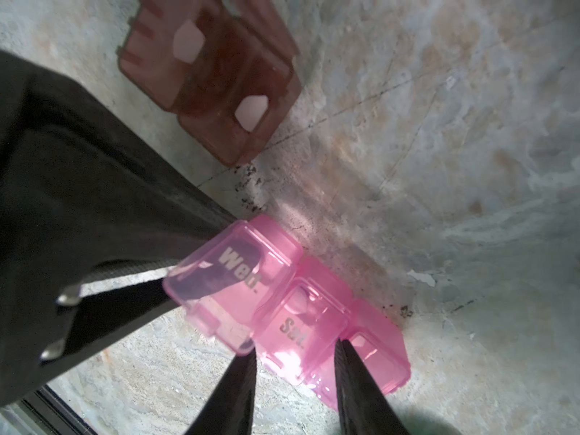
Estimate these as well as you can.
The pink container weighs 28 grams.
Q1. The surface at 487,78 or the surface at 330,269, which one's closer?
A1. surface at 487,78

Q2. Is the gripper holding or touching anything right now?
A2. Its dark fingers are at the pink plastic container and appear to be touching it.

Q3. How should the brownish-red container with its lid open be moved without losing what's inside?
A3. Keep it level and move it slowly so the pale pieces don't tip out.

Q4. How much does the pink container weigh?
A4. 28 grams

Q5. the depth at the surface at 465,135 in cm? Just the number.
A5. 8.6

Q6. Give me the range from the camera to the surface at 392,177. Give it in cm. Just the number.
A6. 9.6

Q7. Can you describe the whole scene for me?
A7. A black gripper reaches over a mottled, stone-like surface toward a pink plastic container with labelled compartments. Near the top, a brownish-red translucent container sits open with pale pieces in it.

